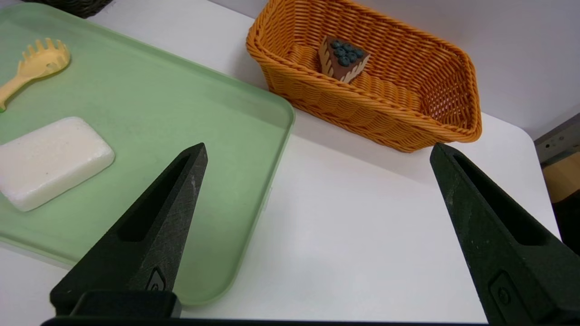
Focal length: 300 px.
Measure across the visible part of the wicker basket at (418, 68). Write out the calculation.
Physical size: about 29.2 cm
Edge pixels: (253, 25), (480, 120)
Size in the image = sqrt((480 - 253)^2 + (120 - 25)^2) = 246 px
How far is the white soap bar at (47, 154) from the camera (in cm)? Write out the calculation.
Physical size: about 6.3 cm
Edge pixels: (34, 130), (66, 190)
Size in the image = sqrt((66 - 34)^2 + (190 - 130)^2) = 68 px
Depth = focal length * physical size / size in the image = 300 * 6.3 / 68 = 27.8 cm
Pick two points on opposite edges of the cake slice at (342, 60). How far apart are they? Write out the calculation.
Physical size: about 6.8 cm
Edge pixels: (318, 50), (362, 69)
Size in the image = sqrt((362 - 318)^2 + (69 - 50)^2) = 48 px
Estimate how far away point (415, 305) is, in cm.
29.8
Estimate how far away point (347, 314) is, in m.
0.28
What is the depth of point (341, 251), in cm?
31.0
